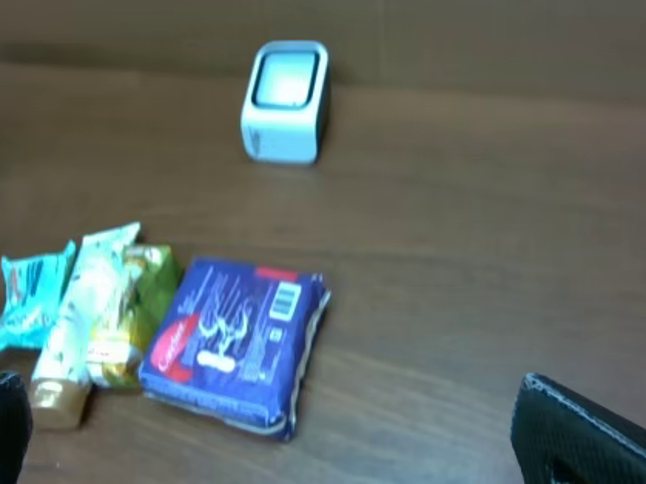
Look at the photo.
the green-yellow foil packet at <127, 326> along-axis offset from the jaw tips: 28.5 cm.
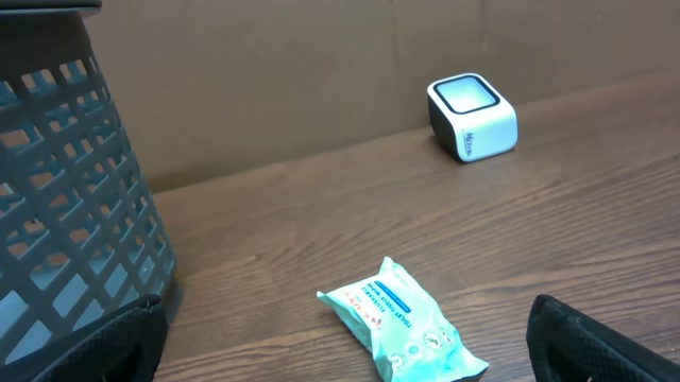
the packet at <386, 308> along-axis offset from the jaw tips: 12.5 cm.
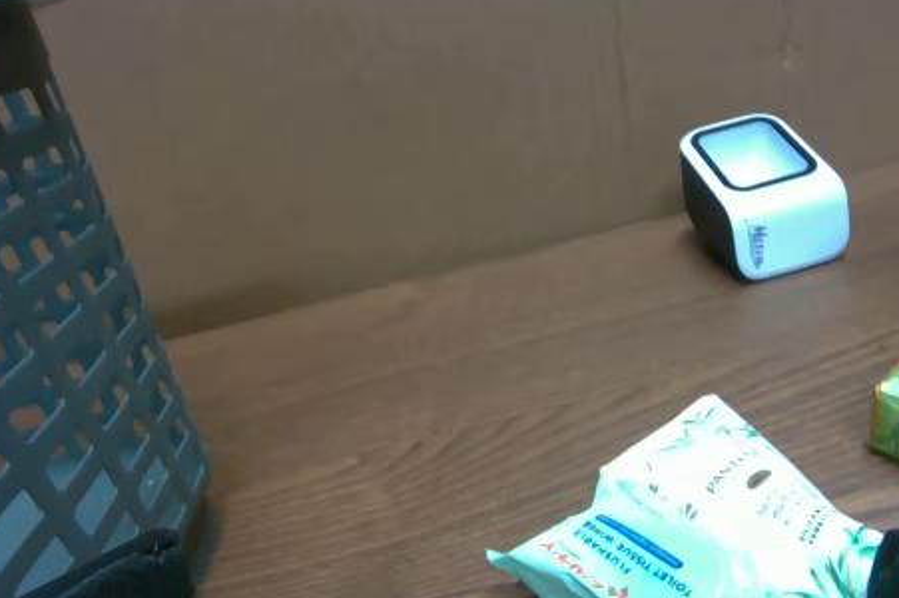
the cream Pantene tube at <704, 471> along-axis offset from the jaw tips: 16.4 cm.
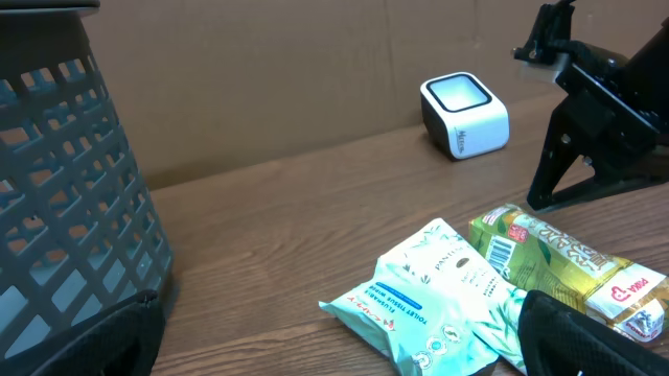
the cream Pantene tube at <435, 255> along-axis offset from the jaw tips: 16.7 cm.
